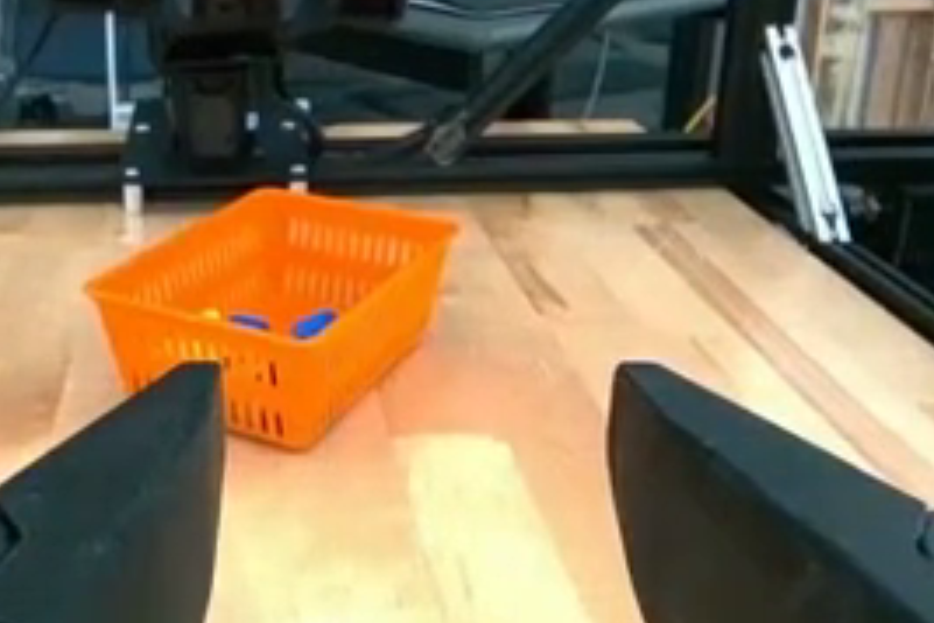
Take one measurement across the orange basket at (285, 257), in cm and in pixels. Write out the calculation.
Actual size ≈ 13.5 cm
Opposite edges: (129, 262), (410, 346)
Size in pixels = √((410 - 129)² + (346 - 262)²) = 293 px
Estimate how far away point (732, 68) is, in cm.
77.8
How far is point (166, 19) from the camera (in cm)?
56.1
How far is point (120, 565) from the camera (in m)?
0.070
